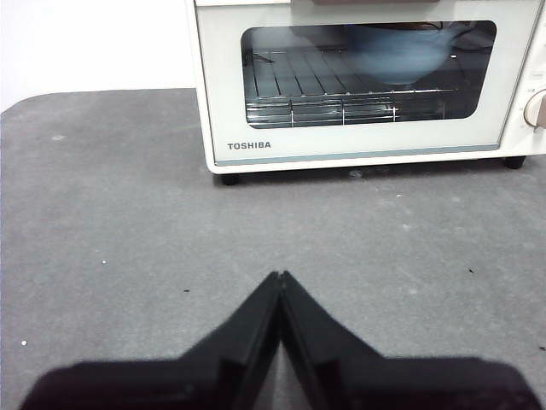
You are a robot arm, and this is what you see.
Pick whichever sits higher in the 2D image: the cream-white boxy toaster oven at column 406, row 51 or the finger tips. the cream-white boxy toaster oven at column 406, row 51
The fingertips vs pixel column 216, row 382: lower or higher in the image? higher
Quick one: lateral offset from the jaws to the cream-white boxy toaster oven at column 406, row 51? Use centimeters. right by 10.6 cm
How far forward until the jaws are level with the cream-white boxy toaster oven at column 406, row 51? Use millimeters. roughly 249 mm
